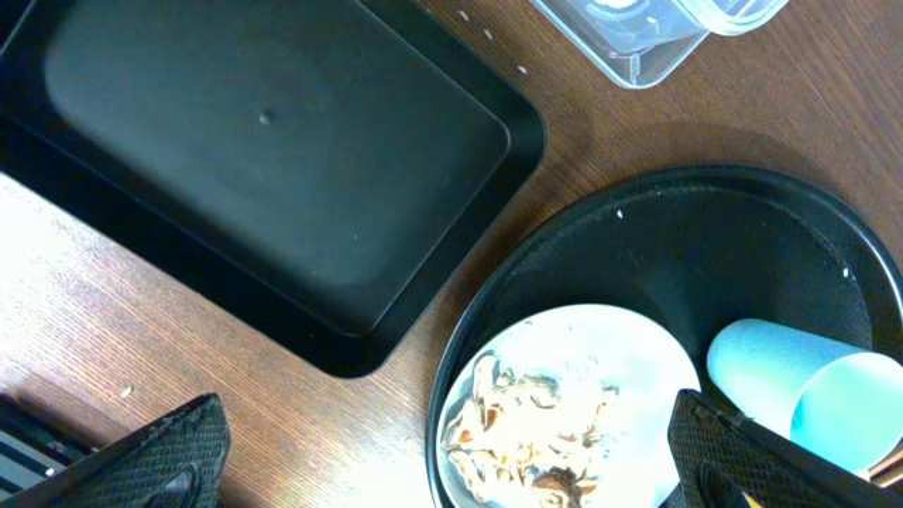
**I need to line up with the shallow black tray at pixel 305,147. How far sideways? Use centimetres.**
To line the gripper up with the shallow black tray at pixel 305,147, it needs to move 8.7 cm left.

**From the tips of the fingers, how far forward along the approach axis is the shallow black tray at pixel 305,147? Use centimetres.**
For the fingertips to be even with the shallow black tray at pixel 305,147, the arm must advance 20.0 cm.

